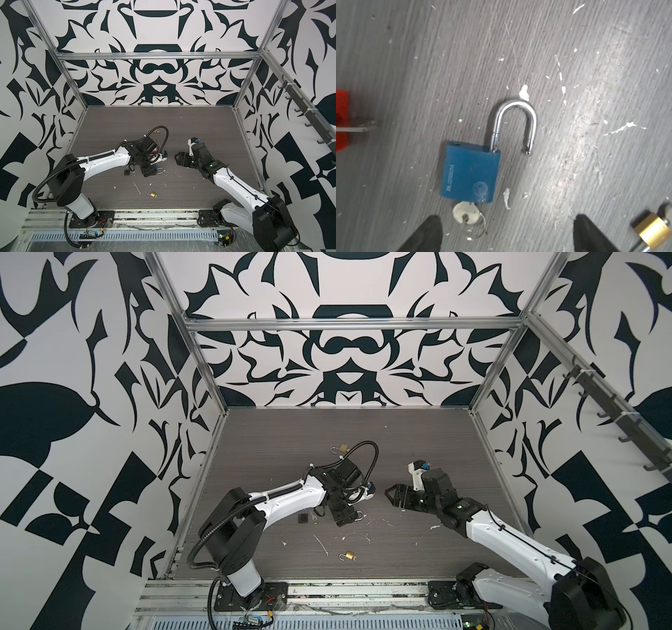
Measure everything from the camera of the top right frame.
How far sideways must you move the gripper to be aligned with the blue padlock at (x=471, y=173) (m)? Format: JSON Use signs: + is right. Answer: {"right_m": -0.022}
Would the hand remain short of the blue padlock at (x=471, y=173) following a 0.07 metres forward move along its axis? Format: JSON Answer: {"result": false}
